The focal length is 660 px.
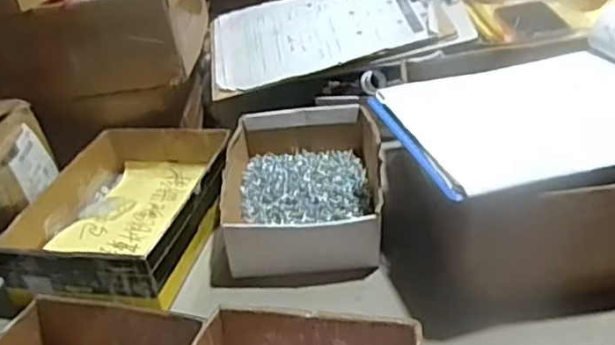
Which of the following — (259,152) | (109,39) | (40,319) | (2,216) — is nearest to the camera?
(40,319)

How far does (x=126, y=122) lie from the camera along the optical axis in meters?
0.807

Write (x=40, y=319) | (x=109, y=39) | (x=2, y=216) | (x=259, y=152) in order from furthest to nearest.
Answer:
1. (x=259, y=152)
2. (x=109, y=39)
3. (x=2, y=216)
4. (x=40, y=319)

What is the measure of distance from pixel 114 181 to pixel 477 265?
469 mm

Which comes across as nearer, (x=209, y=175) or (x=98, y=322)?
(x=98, y=322)

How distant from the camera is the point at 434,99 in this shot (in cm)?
69.5

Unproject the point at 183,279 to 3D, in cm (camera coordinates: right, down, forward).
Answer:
(-12.7, 10.9, 67.5)

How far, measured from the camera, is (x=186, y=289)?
0.665 m

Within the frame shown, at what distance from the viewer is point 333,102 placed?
33.14 inches

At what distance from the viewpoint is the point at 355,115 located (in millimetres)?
821

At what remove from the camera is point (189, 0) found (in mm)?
822

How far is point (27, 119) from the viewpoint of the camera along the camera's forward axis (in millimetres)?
724

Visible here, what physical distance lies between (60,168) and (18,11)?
17.9 cm

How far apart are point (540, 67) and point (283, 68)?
1.035 ft

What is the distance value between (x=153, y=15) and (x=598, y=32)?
0.500 meters

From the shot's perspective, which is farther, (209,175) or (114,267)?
(209,175)

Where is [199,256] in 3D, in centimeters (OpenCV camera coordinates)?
(-11.4, 8.9, 69.8)

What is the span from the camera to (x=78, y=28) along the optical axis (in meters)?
0.753

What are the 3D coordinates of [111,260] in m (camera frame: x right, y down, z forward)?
(-0.179, 0.081, 0.604)

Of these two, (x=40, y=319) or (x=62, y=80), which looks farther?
(x=62, y=80)

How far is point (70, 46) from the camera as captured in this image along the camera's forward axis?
760mm

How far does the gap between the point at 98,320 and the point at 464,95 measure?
42.5 centimetres

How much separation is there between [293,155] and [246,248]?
204mm
